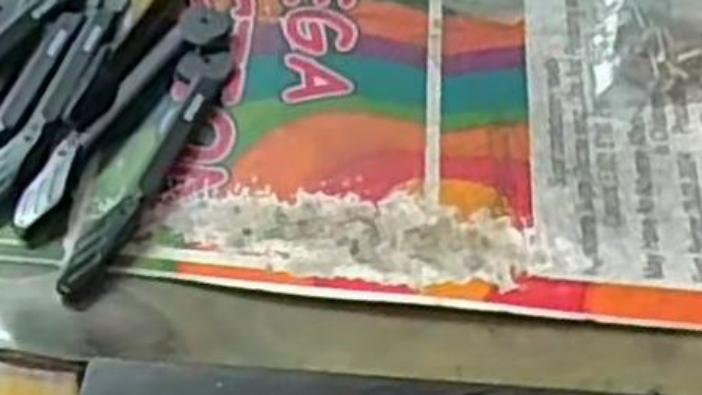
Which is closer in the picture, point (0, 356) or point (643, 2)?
point (0, 356)

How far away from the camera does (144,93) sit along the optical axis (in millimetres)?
357

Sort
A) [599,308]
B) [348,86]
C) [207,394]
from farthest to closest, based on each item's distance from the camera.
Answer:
[348,86] → [599,308] → [207,394]

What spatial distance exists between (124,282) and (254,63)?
97 mm

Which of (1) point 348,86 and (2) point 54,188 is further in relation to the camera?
(1) point 348,86

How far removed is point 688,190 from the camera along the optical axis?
0.353m

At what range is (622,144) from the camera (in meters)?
0.363

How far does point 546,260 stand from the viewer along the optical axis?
13.05 inches

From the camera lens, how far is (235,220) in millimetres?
332

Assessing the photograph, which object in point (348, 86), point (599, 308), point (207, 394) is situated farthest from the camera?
point (348, 86)

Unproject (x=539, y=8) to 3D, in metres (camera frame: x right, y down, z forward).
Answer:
(0.063, -0.063, 0.397)

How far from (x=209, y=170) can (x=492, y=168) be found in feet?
0.283

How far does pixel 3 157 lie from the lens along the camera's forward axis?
32.9cm

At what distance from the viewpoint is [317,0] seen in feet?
1.294

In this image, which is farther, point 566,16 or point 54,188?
point 566,16

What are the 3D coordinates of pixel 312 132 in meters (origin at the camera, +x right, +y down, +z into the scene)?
(-0.012, -0.020, 0.357)

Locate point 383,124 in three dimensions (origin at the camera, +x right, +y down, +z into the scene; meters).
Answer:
(0.010, -0.023, 0.361)

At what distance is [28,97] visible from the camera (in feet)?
1.134

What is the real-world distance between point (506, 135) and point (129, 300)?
0.427 ft

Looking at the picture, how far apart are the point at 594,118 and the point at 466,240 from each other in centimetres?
6.6

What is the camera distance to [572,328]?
1.045 feet

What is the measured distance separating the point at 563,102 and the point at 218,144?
111 millimetres

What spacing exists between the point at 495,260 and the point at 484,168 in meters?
0.035
